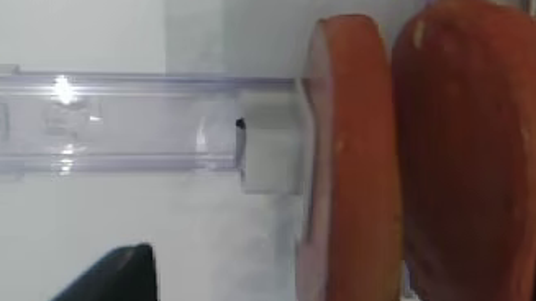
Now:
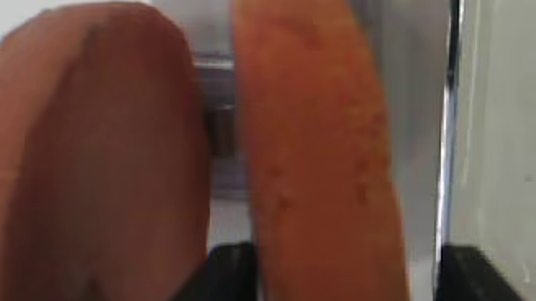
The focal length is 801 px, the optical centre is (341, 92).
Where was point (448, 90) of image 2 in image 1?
hidden
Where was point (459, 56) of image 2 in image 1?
hidden
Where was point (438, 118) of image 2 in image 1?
hidden
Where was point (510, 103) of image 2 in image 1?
hidden
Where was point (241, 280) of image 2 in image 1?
on the gripper
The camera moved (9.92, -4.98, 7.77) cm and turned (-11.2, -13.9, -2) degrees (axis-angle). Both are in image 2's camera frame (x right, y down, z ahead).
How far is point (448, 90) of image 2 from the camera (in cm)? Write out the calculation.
Same point in image 1: hidden, so can't triangulate
Depth ≈ 18.3 cm
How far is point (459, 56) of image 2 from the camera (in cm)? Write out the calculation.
Same point in image 1: hidden, so can't triangulate
Depth ≈ 17.9 cm
